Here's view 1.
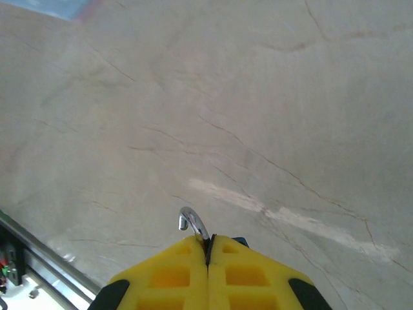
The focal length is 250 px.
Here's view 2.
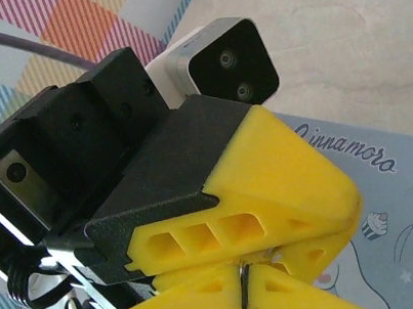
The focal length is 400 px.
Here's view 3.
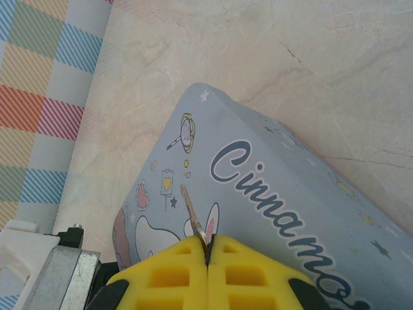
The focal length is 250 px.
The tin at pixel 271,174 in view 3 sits 3.8 in from the camera.
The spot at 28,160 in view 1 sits 11.3 in from the camera.
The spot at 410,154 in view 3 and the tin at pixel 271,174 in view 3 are 3.1 in apart.
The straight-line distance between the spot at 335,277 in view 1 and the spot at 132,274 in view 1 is 4.5 in.
